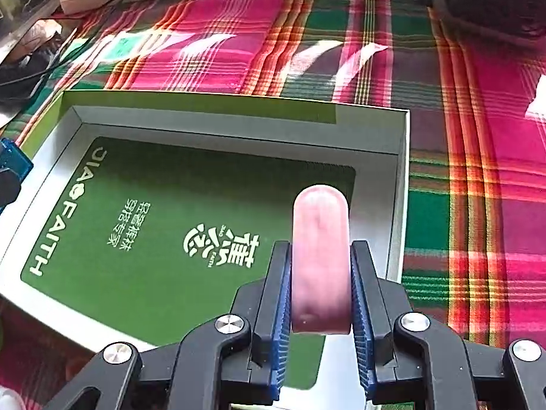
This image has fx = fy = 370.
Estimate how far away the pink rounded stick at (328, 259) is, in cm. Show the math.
Physical size ≈ 1.8 cm
Edges: (292, 259), (349, 259)
Size in the image = 349 − 292 = 57 px
Depth = focal length × physical size / size in the image = 370 × 1.8 / 57 = 11.7 cm
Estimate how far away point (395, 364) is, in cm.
7.1
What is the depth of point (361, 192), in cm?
19.3
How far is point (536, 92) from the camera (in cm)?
24.1
